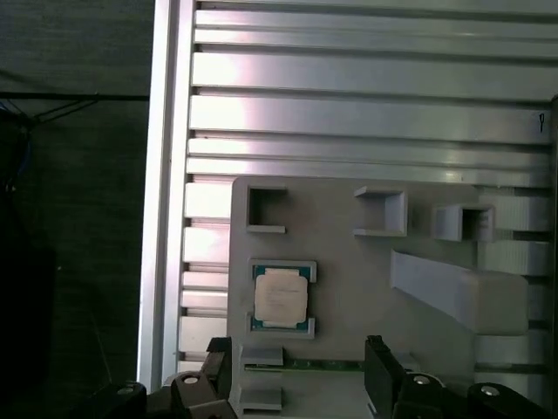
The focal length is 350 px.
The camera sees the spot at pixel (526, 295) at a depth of 16.3 centimetres.
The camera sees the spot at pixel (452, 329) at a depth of 30.2 centimetres.
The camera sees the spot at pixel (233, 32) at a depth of 31.6 centimetres.
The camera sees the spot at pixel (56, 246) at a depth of 115.6 centimetres.
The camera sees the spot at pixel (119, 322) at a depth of 114.5 centimetres.
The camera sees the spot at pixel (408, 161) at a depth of 31.2 centimetres.
